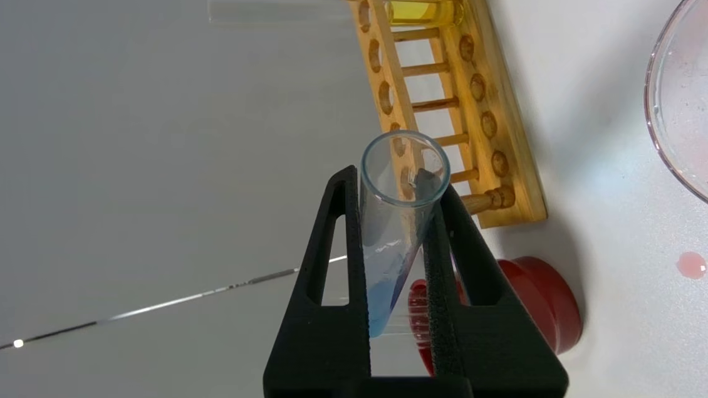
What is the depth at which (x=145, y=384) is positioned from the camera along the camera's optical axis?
1.283 ft

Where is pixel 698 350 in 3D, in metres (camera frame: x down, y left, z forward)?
(0.075, -0.169, 0.197)

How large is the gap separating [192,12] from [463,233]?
449 millimetres

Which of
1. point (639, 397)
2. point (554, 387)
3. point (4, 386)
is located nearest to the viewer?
point (554, 387)

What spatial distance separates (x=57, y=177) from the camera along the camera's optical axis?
38.9 cm

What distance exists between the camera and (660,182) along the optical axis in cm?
19.7

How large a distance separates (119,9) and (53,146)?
0.158 metres

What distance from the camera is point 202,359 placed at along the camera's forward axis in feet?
1.333

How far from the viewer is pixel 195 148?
426 mm

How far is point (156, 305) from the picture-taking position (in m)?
0.402

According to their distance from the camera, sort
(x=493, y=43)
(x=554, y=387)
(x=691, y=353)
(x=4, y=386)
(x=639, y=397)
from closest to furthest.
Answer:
(x=554, y=387)
(x=691, y=353)
(x=639, y=397)
(x=493, y=43)
(x=4, y=386)

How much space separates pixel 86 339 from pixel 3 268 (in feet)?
0.322

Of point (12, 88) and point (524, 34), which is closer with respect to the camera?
point (524, 34)

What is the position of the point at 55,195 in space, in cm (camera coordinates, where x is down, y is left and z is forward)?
(-0.4, 28.8, 38.7)

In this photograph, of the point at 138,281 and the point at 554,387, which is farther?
the point at 138,281

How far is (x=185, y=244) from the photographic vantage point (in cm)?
41.4

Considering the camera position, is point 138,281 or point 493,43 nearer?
point 493,43

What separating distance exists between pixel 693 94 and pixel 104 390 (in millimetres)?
493

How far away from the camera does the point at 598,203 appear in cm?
23.3

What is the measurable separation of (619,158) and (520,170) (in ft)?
0.211

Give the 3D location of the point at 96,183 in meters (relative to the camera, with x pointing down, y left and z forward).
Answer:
(-0.015, 0.255, 0.398)

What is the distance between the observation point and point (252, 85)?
0.450 m

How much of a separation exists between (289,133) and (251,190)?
0.078 meters
